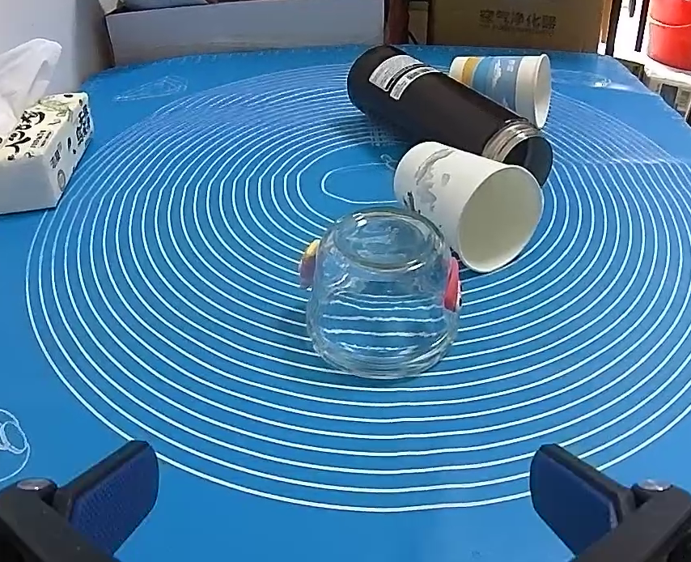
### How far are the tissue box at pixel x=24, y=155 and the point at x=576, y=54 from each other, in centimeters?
Somewhere around 66.1 cm.

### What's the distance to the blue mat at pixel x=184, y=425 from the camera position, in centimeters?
Roughly 28.3 cm from the viewpoint.

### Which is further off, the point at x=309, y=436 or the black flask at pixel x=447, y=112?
I think the black flask at pixel x=447, y=112.

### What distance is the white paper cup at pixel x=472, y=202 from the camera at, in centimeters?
33.3 cm.

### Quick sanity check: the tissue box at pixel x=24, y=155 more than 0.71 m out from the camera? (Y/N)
N

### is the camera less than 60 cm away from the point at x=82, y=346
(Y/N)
Y

